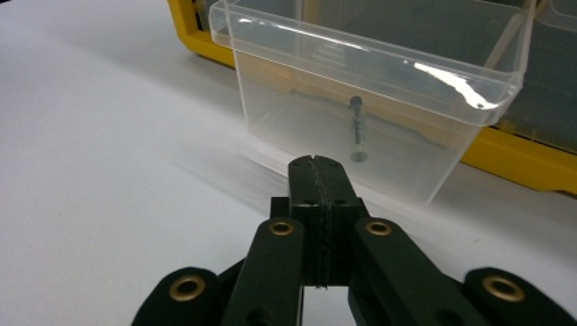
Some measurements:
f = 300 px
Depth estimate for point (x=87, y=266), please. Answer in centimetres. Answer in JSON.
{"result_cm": 15.5}
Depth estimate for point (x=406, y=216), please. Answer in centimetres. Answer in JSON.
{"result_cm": 17.1}
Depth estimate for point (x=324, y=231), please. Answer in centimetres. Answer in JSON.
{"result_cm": 7.9}
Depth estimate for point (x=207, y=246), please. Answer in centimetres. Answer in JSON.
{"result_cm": 16.1}
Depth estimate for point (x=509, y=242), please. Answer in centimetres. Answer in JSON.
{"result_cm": 15.9}
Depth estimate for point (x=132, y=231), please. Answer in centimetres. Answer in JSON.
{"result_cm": 16.8}
